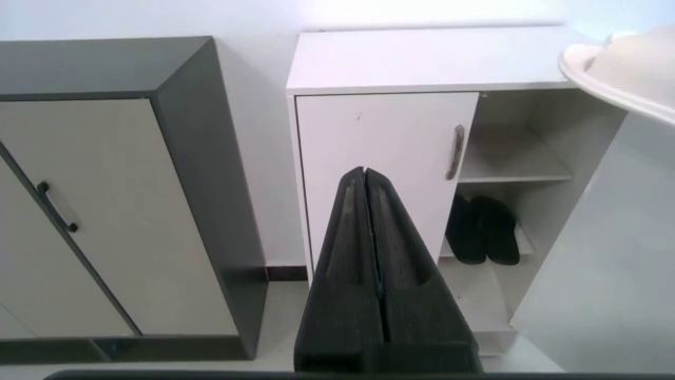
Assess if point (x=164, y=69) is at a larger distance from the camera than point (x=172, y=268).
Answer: No.
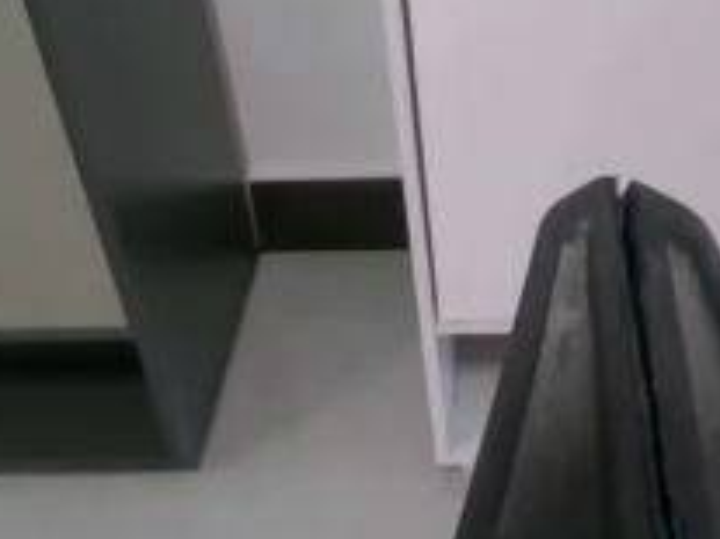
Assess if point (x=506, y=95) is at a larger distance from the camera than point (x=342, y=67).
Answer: No.
